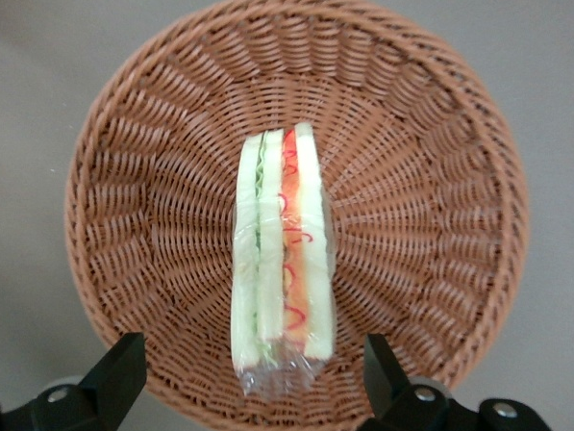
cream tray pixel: can't see any cream tray
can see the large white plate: no
direct distance the basket at (417, 165)–point (386, 201): 3.3 centimetres
pixel of the sandwich: (283, 252)
